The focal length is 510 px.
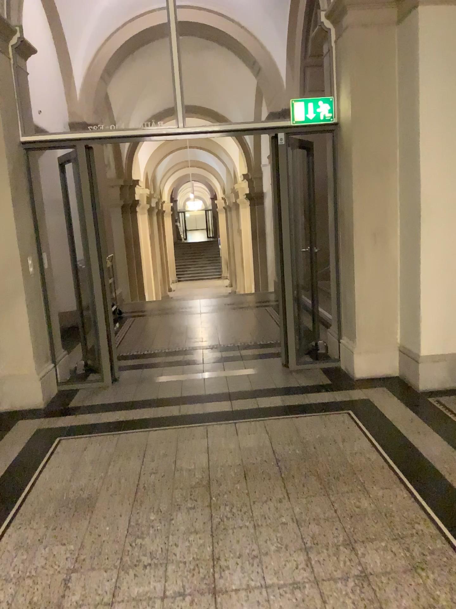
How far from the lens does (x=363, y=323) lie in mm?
4348

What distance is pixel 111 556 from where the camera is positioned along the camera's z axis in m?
2.22

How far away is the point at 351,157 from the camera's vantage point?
408 cm

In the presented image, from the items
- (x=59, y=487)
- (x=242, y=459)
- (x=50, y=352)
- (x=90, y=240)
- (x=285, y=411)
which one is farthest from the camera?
(x=50, y=352)

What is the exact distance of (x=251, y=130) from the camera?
4.42 metres

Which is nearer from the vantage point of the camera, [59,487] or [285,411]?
[59,487]

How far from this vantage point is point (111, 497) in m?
2.70

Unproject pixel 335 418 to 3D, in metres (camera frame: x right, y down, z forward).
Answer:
(0.74, 0.81, 3.54)

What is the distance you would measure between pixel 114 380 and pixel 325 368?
1955mm

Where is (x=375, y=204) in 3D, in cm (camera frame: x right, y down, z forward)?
(120, -80, 413)

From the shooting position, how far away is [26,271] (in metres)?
4.06

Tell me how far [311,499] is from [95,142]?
332cm

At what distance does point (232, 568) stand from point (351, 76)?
3.55 m

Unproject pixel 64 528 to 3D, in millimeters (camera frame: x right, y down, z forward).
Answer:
(-804, 1098, 2463)

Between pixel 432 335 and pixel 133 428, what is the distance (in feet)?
7.64

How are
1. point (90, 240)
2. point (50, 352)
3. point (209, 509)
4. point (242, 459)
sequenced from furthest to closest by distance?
point (50, 352)
point (90, 240)
point (242, 459)
point (209, 509)

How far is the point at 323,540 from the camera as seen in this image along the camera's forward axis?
224cm

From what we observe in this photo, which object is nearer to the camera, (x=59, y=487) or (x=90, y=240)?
(x=59, y=487)

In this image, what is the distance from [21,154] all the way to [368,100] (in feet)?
9.23

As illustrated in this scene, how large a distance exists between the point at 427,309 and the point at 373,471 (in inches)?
59.5

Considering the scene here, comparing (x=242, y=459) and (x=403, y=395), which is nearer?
(x=242, y=459)

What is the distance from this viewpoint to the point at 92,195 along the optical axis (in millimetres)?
4426

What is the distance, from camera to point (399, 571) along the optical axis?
2.02 meters
